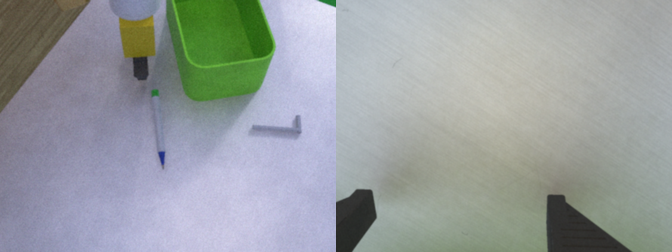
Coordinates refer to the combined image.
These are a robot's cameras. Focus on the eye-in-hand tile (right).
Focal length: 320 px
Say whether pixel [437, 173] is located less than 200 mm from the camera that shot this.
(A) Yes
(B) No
A
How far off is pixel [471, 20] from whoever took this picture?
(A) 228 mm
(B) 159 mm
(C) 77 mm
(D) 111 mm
D
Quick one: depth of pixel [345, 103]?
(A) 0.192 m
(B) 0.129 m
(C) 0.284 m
B
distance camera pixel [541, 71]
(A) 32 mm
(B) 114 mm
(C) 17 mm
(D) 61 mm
B
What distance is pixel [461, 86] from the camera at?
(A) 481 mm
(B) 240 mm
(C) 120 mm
C
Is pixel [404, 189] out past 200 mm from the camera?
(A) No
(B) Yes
A
